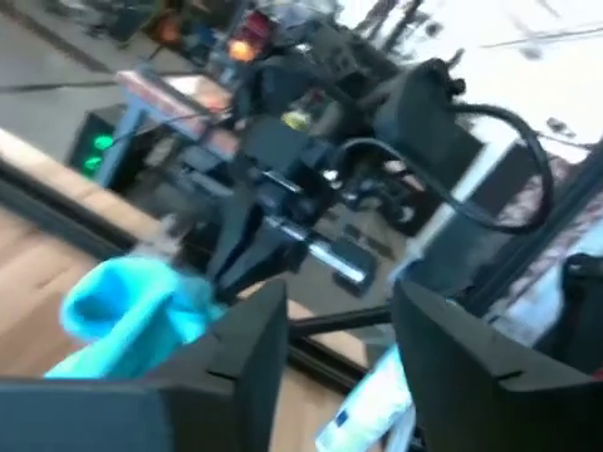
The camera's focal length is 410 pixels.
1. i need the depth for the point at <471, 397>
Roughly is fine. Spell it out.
Seven centimetres
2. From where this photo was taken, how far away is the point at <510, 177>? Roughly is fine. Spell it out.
Three hundred eighteen centimetres
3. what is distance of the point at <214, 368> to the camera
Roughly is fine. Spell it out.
Six centimetres
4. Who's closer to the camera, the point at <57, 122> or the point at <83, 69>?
The point at <57, 122>
